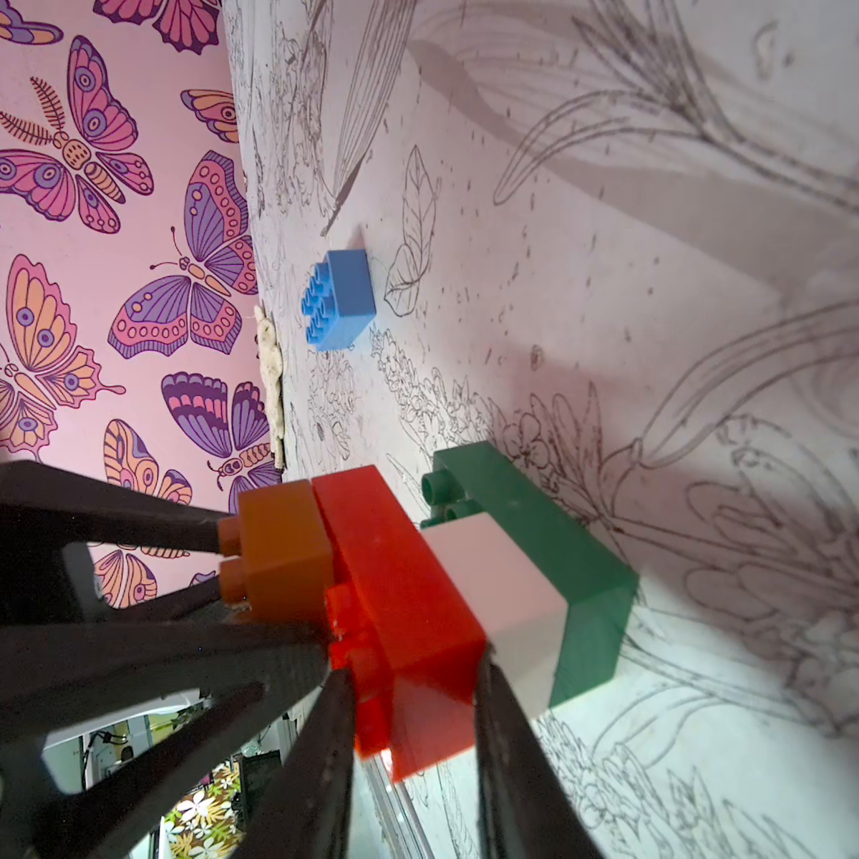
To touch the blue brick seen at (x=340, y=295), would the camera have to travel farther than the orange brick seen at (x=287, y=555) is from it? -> Yes
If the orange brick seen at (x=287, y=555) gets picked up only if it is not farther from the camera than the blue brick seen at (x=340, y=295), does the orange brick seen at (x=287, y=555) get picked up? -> Yes
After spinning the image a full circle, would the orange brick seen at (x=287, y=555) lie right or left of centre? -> Left
